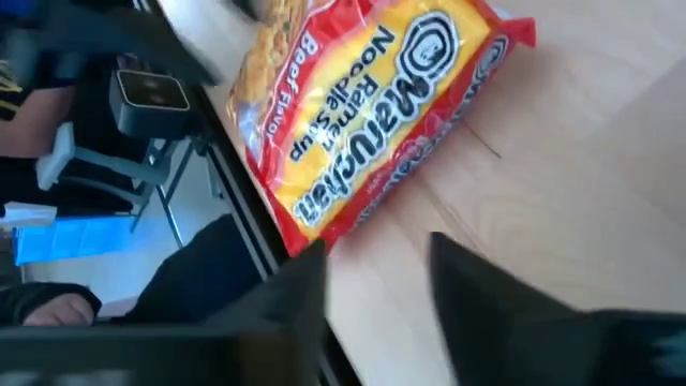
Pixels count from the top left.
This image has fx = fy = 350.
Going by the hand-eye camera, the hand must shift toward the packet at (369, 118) up.
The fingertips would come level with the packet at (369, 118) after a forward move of 3 centimeters.
